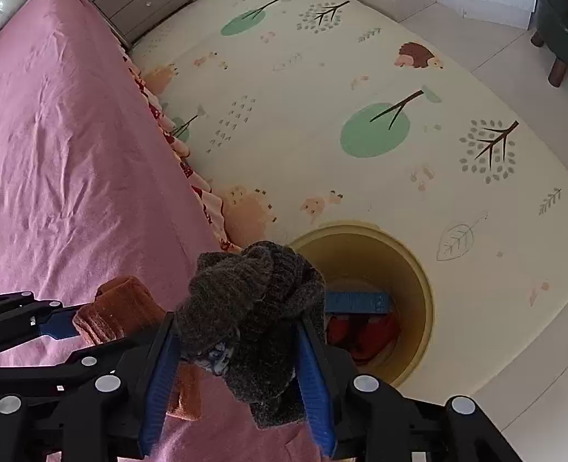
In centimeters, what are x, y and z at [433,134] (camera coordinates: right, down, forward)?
(40.9, -25.7, 82.6)

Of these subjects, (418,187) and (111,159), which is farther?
(418,187)

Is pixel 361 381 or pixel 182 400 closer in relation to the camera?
pixel 361 381

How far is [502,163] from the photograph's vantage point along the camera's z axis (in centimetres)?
74.7

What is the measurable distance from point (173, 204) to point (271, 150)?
509 mm

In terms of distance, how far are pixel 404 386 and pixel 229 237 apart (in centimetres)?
57.3

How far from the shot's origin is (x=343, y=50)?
997mm

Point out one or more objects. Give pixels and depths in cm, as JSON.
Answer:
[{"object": "bundled dark grey sock", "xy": [252, 300], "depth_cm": 10.7}, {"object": "pink bed", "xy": [60, 140], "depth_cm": 43.7}]

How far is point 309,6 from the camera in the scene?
112.2 centimetres

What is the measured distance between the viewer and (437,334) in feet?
2.223

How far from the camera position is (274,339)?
110 mm

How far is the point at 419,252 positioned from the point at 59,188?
73.2 cm

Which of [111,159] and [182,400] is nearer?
[182,400]

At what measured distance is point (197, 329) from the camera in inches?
4.07

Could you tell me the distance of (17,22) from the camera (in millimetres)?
923

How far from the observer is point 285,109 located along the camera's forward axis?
976 millimetres

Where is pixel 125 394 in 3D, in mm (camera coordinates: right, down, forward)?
(-37, 40, 68)

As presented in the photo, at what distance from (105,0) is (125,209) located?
1395mm
